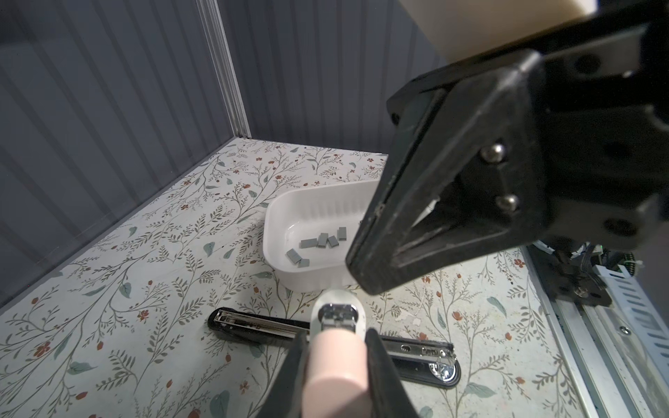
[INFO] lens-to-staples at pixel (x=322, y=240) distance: 39.6 cm.
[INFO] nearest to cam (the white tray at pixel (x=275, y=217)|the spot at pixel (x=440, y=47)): The spot at pixel (x=440, y=47).
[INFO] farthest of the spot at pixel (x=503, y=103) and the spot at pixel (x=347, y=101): The spot at pixel (x=347, y=101).
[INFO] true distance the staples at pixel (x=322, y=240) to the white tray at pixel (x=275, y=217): 8.6 cm.
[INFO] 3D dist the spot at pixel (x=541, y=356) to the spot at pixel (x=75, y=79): 76.6 cm.
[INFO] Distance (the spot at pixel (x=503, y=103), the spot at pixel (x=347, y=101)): 62.3 cm.
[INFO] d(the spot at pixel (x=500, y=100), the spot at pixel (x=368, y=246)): 6.0 cm.
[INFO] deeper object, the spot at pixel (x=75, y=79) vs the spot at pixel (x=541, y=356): The spot at pixel (x=75, y=79).
